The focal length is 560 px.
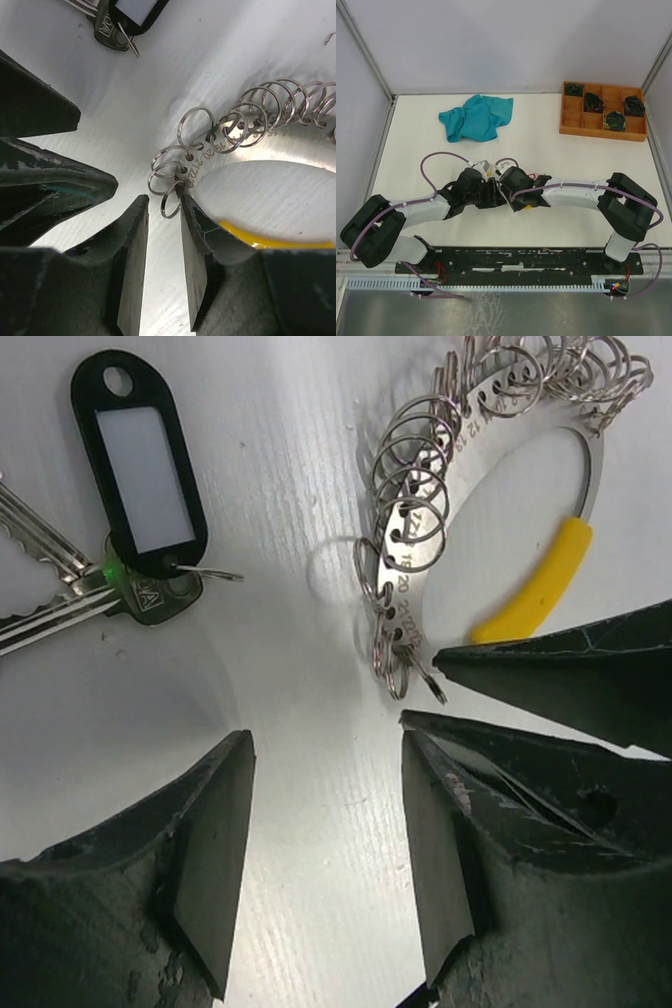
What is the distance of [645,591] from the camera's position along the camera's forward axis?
0.279m

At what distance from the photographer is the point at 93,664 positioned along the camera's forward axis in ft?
0.418

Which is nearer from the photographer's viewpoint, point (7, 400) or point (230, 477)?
point (7, 400)

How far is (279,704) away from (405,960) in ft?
0.453

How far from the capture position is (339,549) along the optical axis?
0.162 meters

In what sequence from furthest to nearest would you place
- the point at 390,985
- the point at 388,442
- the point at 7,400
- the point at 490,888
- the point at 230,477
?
the point at 390,985, the point at 388,442, the point at 230,477, the point at 7,400, the point at 490,888

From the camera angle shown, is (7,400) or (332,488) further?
(332,488)

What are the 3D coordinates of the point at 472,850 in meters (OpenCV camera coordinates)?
(0.019, 0.025, 0.077)

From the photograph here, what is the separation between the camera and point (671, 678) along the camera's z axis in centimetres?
11.6

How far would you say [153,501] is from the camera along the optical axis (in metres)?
0.123

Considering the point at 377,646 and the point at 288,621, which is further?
the point at 377,646

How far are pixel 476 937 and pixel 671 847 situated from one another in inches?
1.44

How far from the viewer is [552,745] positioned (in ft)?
0.413

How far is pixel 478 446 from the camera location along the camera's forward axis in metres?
0.185

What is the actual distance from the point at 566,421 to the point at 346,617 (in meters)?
0.123

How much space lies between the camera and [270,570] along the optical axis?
150mm

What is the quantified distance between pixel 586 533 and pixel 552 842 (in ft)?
0.606

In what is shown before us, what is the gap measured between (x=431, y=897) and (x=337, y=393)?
0.127 m

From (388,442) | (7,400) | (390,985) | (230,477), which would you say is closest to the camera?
(7,400)

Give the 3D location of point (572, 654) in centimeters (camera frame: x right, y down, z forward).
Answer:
(5.8, -0.4, 13.6)

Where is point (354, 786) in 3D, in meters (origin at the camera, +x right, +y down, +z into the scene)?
(0.006, 0.039, 0.188)

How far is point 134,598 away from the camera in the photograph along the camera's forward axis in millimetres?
127

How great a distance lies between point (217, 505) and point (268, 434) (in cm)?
2.3
